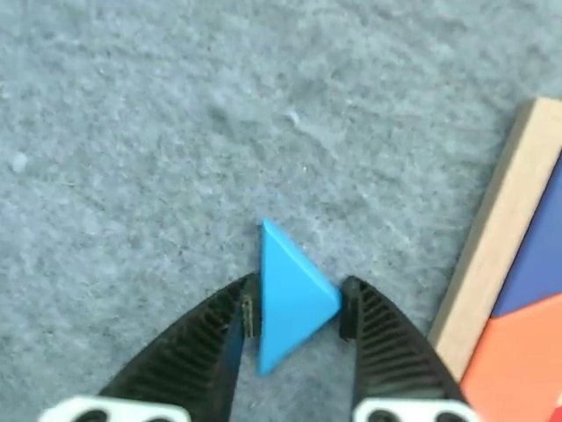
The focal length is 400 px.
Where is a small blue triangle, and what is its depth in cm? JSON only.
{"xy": [289, 300], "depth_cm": 11.2}
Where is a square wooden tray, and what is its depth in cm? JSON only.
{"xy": [492, 255], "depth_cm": 10.6}
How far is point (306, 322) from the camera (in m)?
0.11
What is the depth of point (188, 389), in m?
0.08
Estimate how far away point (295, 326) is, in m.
0.11
